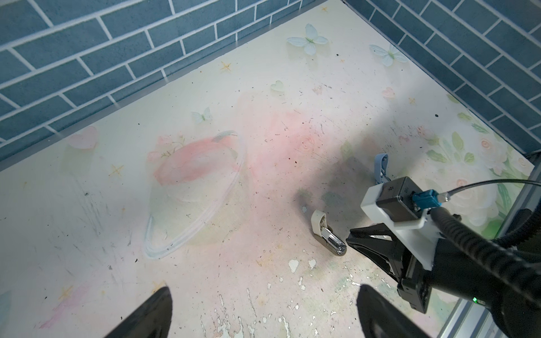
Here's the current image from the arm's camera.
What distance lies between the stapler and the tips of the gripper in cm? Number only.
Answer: 28.0
